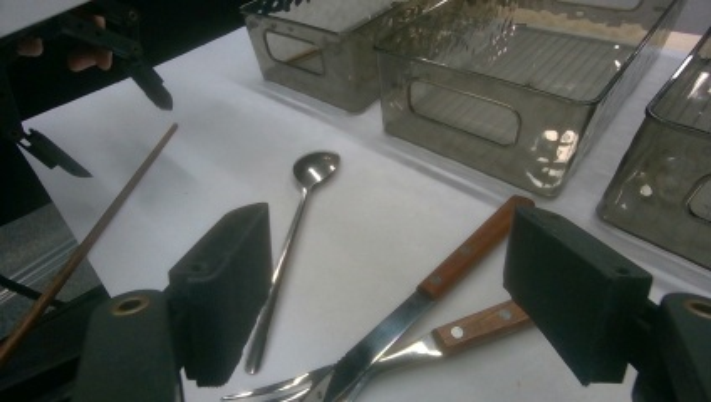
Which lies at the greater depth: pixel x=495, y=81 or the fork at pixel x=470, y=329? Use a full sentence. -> Comparing how far pixel x=495, y=81 and the fork at pixel x=470, y=329 are from the camera, the farther is pixel x=495, y=81.
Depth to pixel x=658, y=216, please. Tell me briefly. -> Pixel x=658, y=216 has a depth from the camera of 19.7cm.
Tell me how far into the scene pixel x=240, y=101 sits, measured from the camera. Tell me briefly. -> The picture puts pixel x=240, y=101 at a depth of 38.8cm.
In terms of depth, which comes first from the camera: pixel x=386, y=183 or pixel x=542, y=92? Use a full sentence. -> Of pixel x=386, y=183 and pixel x=542, y=92, the shallower in depth is pixel x=542, y=92.
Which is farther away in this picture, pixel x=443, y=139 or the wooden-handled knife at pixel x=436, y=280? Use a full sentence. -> Between the wooden-handled knife at pixel x=436, y=280 and pixel x=443, y=139, the one that lies farther from the camera is pixel x=443, y=139.
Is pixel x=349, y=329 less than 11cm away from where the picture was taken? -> no
